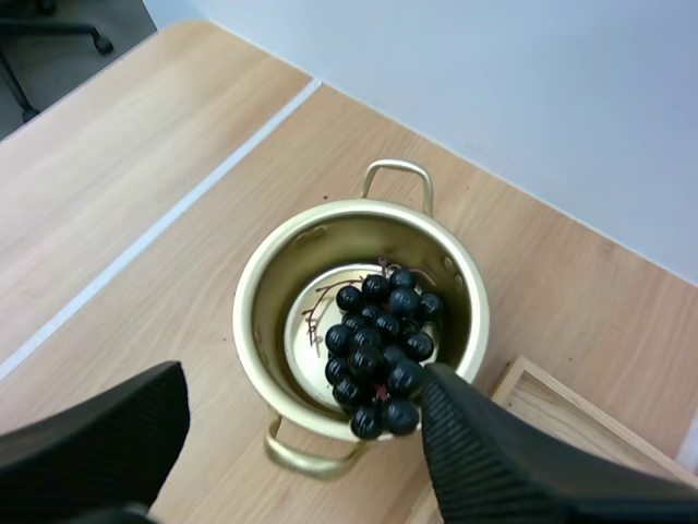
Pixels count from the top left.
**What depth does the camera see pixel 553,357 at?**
It's about 0.329 meters away.

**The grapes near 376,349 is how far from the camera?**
About 0.258 meters.

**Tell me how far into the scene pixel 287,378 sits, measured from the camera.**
About 0.305 meters from the camera.

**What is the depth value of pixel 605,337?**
It's about 0.334 meters away.

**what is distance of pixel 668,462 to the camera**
The camera is 0.272 meters from pixel 668,462.

